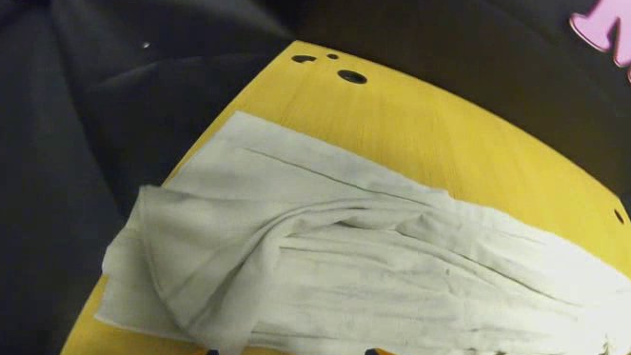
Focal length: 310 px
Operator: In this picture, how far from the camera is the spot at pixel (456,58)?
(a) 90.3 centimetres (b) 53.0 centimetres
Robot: b
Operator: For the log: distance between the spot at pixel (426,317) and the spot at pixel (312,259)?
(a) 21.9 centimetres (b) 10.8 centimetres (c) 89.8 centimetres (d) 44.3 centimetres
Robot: b
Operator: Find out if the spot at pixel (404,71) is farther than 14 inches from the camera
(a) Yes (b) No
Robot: a
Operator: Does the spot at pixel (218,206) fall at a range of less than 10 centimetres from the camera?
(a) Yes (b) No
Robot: b
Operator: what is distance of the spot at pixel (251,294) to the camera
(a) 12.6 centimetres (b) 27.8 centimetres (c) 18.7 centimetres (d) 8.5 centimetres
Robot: c
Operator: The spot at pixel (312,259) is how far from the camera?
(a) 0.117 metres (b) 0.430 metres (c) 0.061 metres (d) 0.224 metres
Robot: d
